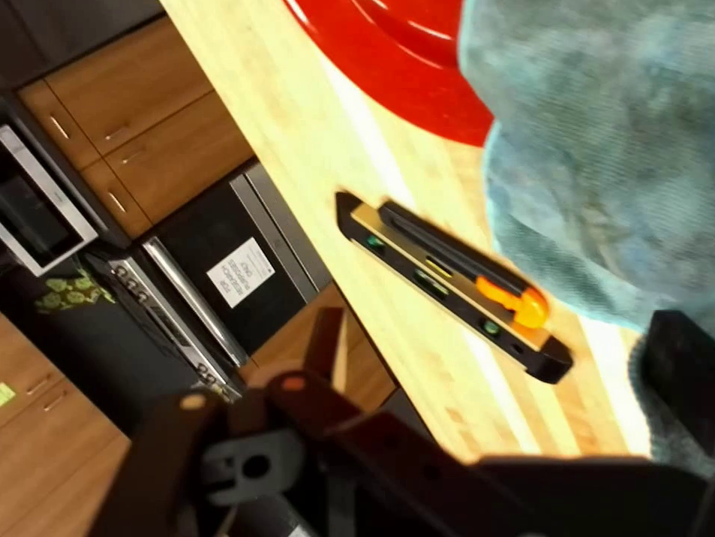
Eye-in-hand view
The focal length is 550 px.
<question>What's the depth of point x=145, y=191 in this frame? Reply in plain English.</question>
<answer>From the lens, point x=145, y=191 is about 243.6 centimeters away.</answer>
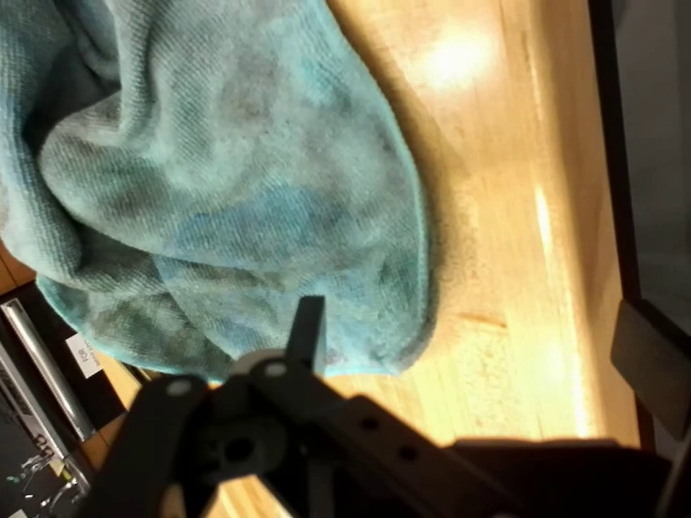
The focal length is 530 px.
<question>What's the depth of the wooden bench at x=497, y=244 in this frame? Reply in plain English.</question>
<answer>From the lens, the wooden bench at x=497, y=244 is about 16.7 centimeters away.</answer>
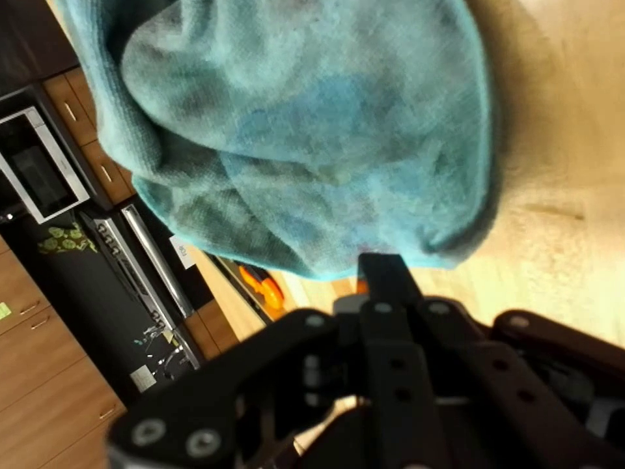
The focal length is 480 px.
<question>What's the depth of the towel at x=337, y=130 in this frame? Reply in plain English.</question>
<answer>From the lens, the towel at x=337, y=130 is about 18.8 centimeters away.</answer>
